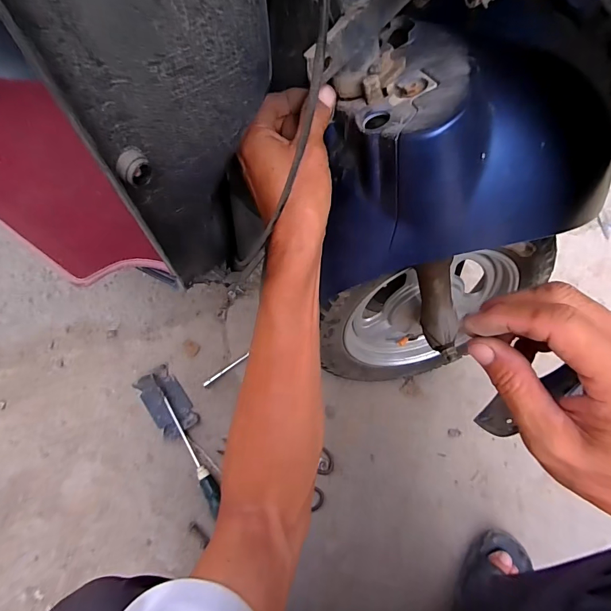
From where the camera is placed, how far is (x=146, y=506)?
25.24 inches

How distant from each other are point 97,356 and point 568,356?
30.89 inches

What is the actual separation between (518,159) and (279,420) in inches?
11.36

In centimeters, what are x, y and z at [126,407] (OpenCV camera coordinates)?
(-33.5, 19.1, 69.6)

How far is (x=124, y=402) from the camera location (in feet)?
2.290

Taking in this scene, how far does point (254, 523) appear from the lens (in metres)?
0.310

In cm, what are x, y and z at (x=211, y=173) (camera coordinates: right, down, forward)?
(-6.4, -9.1, 25.5)

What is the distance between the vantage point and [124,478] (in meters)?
0.651

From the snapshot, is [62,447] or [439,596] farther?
[62,447]

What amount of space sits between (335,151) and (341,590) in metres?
0.665

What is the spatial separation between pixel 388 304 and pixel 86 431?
0.589 meters

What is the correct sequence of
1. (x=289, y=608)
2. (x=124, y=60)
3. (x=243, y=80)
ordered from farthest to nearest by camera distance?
(x=289, y=608) > (x=243, y=80) > (x=124, y=60)

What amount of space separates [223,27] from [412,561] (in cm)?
74.4

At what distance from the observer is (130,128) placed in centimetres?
19.8

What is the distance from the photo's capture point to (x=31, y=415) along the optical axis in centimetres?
68.8

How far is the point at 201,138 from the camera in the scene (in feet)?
0.749

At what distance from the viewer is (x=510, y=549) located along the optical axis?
0.613 m

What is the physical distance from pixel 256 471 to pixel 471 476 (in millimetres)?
521

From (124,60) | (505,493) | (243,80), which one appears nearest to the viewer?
(124,60)

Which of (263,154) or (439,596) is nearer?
(263,154)

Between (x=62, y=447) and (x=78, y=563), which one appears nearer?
(x=78, y=563)

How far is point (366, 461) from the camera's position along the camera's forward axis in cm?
67.5

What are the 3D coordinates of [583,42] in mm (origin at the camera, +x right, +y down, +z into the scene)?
(239, -227, 320)
